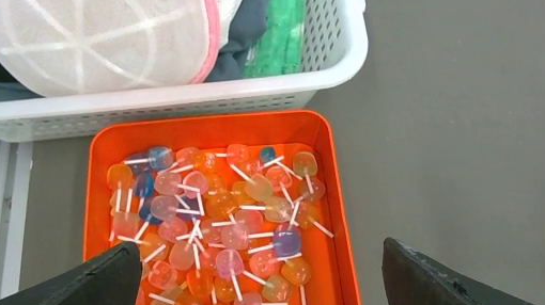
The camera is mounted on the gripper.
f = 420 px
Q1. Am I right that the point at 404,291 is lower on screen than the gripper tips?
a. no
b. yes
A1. b

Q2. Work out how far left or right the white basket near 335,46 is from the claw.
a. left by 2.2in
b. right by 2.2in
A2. b

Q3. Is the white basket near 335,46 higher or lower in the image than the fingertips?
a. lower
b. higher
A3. b

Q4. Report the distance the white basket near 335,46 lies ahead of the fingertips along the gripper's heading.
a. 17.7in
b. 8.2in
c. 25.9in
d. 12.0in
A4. b

